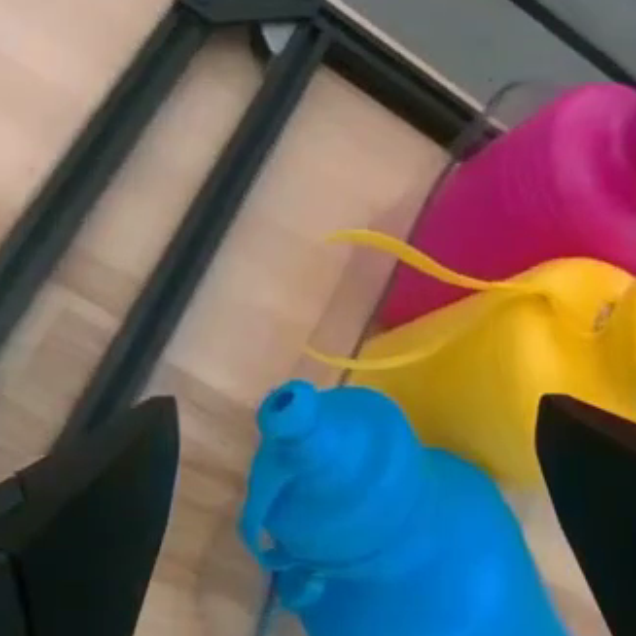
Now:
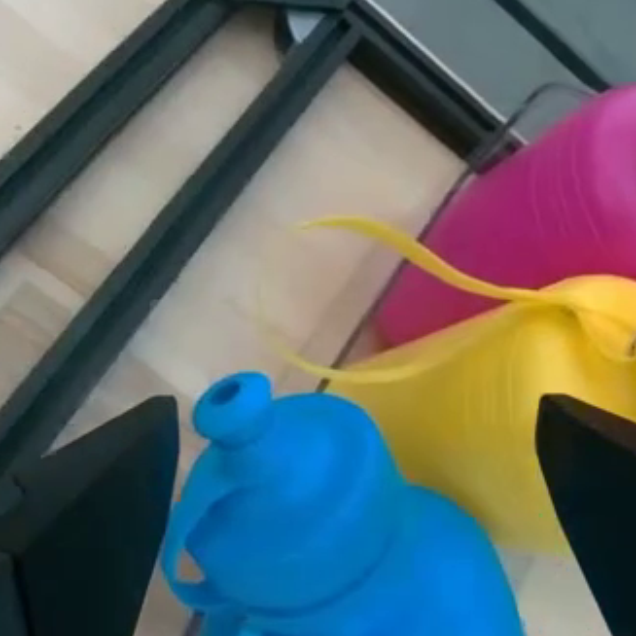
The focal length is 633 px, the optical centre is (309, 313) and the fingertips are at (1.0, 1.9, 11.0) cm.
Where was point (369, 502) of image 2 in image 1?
[401, 478]
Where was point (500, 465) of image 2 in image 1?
[500, 427]
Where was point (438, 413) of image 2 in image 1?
[445, 388]
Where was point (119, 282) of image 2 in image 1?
[149, 302]
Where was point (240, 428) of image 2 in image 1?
[298, 428]
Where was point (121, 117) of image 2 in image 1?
[125, 149]
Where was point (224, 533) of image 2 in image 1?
[291, 511]
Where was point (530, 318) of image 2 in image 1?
[512, 304]
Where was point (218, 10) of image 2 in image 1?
[198, 33]
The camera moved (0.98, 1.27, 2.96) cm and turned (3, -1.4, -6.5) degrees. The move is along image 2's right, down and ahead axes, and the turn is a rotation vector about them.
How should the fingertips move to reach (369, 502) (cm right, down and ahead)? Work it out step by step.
Match in image 1: (401, 478)
Lens distortion: small
Corrected for the turn = (401, 478) rotated by (-3, 1.4, 6.5) degrees = (397, 525)
Shift in x = 397 − 369 = 28 px
Pixels from centre = 397 − 309 = 88 px
Depth = (focal length × move right − pixels from centre × move ahead) / shift = (633 × 0.98 − 88 × 2.96) / 28 = (620.34 − 260.48) / 28 = 359.86 / 28 = 12.9 cm
Right of the camera = (x − centre x) × depth / focal length = (369 − 309) × 12.9 / 633 = 1.2 cm
Down from the camera = (y − centre y) × depth / focal length = (502 − 313) × 12.9 / 633 = 3.9 cm
Offset = (right, down, depth) − fingertips = (1.2, 3.9, 12.9) − (1.0, 1.9, 11.0) = (0.2, 2.0, 1.9) cm
Between the fingers? no
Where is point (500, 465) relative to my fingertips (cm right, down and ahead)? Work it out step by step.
Match in image 1: (500, 427)
Lens distortion: small
Corrected for the turn = (500, 427) rotated by (-3, 1.4, 6.5) degrees = (503, 485)
Shift in y = 485 − 465 = 20 px
Pixels from centre = 485 − 313 = 172 px
Depth = (focal length × move down − pixels from centre × move ahead) / shift = (633 × 1.27 − 172 × 2.96) / 20 = (803.91 − 509.12) / 20 = 294.79 / 20 = 14.7 cm
Right of the camera = (x − centre x) × depth / focal length = (500 − 309) × 14.7 / 633 = 4.4 cm
Down from the camera = (y − centre y) × depth / focal length = (465 − 313) × 14.7 / 633 = 3.5 cm
Offset = (right, down, depth) − fingertips = (4.4, 3.5, 14.7) − (1.0, 1.9, 11.0) = (3.4, 1.6, 3.7) cm
Between the fingers? no
